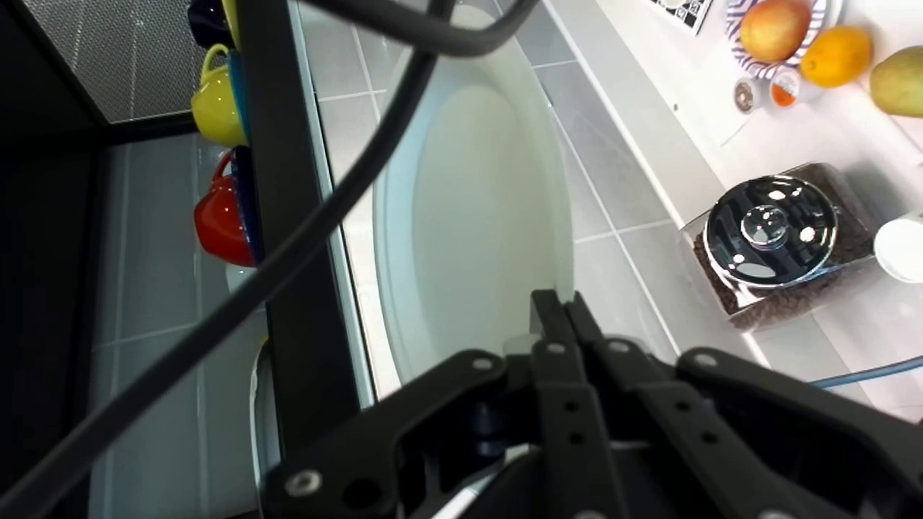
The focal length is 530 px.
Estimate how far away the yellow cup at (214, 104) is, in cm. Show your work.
Physical size ≈ 10.4 cm
Endpoints: (205, 57), (222, 145)
Size in the image = sqrt((222 - 205)^2 + (145 - 57)^2) = 90 px
Depth = focal length * physical size / size in the image = 530 * 10.4 / 90 = 61.2 cm
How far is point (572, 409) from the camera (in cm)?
9.6
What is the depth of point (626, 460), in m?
0.09
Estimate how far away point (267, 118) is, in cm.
46.1
